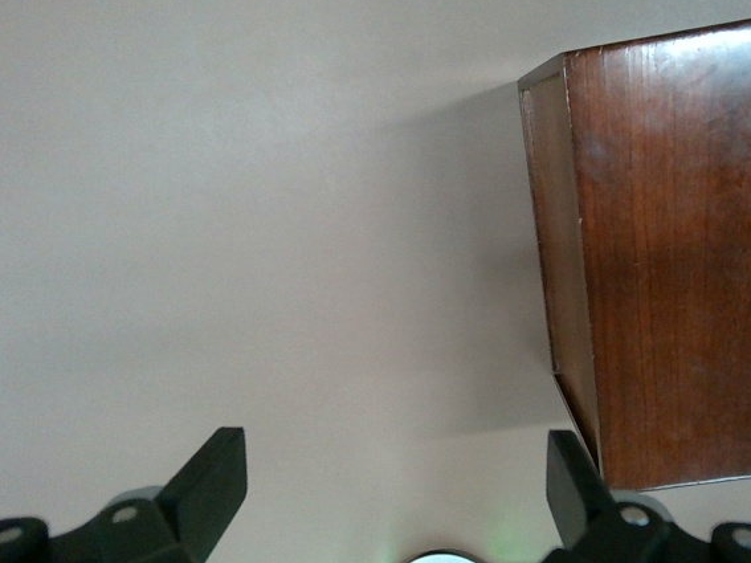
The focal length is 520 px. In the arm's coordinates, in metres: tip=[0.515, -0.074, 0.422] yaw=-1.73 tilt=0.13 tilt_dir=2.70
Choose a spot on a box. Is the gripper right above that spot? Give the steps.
Box: pixel (701, 258)
Where the gripper would land: (433, 235)
Gap right in the picture: about 0.198 m
Gap up in the picture: about 0.017 m, ignoring height (the point only appears below the landing spot because of the viewpoint)
Picture right, in the arm's axes = (cos(yaw), sin(yaw)) = (cos(-1.73), sin(-1.73)) = (-0.159, -0.987)
Picture up, in the arm's axes = (-sin(yaw), cos(yaw)) = (0.987, -0.159)
Move = gap right * picture right + gap up * picture up = 0.198 * (-0.159, -0.987) + 0.017 * (0.987, -0.159) = (-0.015, -0.198) m
Goal = tip + move = (0.515, -0.074) + (-0.015, -0.198) = (0.500, -0.272) m
Length of the move = sqrt((-0.015)^2 + (-0.198)^2) = 0.199 m
Lined up (within 0.02 m)? 0.199 >= 0.02, so no
